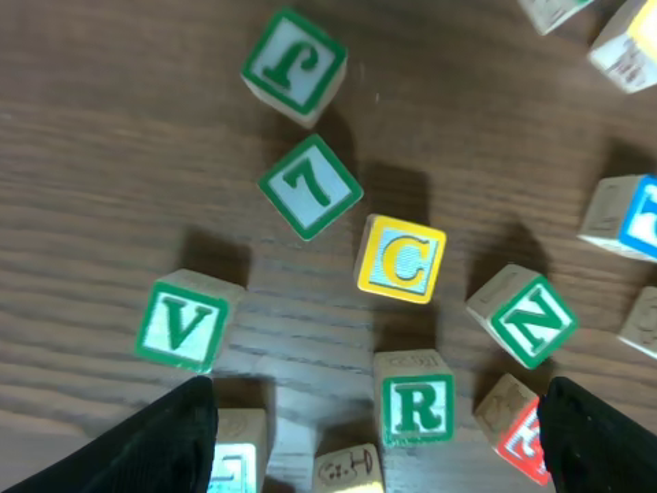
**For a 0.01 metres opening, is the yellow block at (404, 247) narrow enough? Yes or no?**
no

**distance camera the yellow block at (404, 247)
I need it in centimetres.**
17.2 centimetres

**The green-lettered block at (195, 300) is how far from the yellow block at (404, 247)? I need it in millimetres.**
81 millimetres

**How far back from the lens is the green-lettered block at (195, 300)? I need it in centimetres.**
16.6 centimetres

